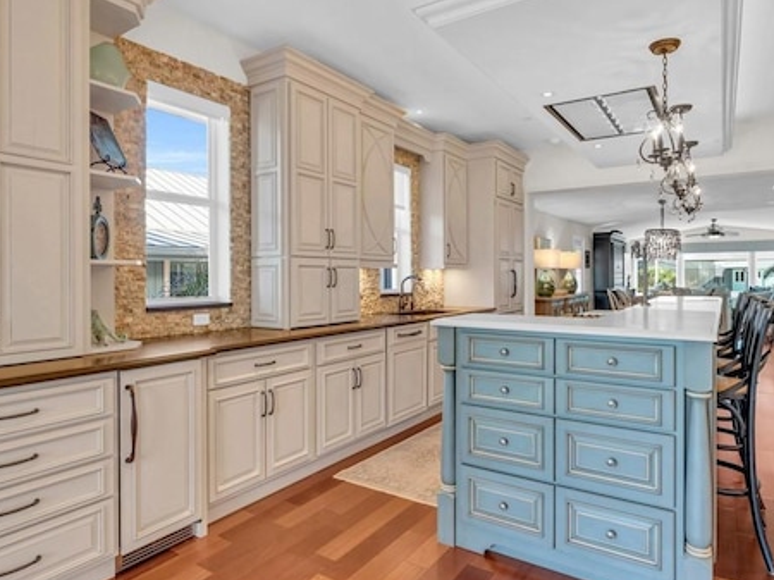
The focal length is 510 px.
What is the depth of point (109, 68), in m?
2.578
